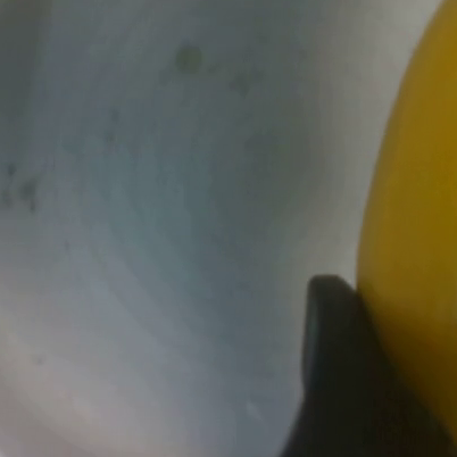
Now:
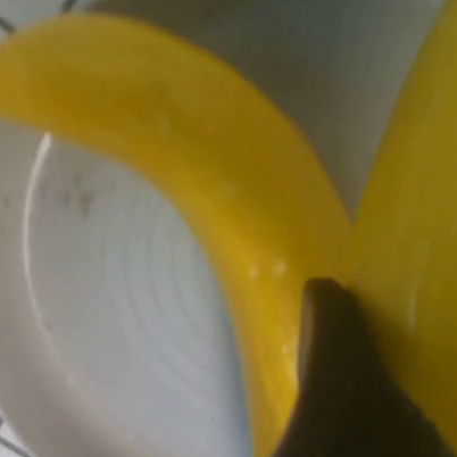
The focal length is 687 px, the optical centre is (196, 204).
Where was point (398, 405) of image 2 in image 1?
on the gripper
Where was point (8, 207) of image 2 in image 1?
out of view
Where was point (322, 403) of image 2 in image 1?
on the gripper
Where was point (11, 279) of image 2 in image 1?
out of view
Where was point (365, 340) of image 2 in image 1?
on the gripper
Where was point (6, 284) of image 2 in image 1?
out of view
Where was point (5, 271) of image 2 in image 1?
out of view
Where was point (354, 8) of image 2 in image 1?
out of view
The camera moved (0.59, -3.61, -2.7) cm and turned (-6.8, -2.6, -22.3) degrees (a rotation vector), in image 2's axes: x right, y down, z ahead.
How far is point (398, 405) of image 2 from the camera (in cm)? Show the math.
Same point in image 1: it moves with the camera, so can't triangulate
Depth by eye ≈ 7.8 cm
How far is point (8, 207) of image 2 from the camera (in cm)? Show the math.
Same point in image 1: out of view, so can't triangulate
Depth by eye ≈ 19.6 cm
